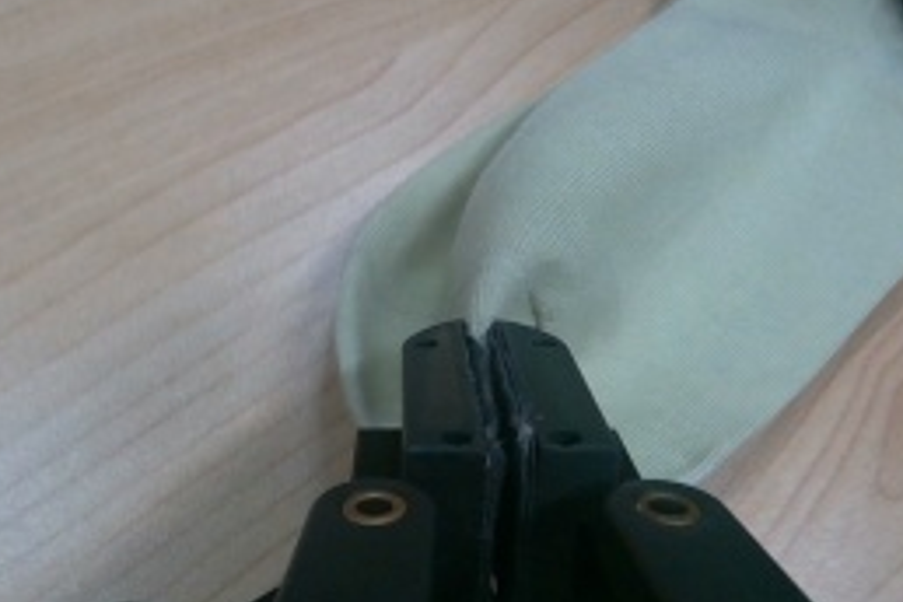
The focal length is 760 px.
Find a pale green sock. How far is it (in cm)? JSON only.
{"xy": [687, 215], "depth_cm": 14.0}
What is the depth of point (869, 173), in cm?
16.2
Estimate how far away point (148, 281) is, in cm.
13.2
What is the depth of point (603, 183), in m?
0.125
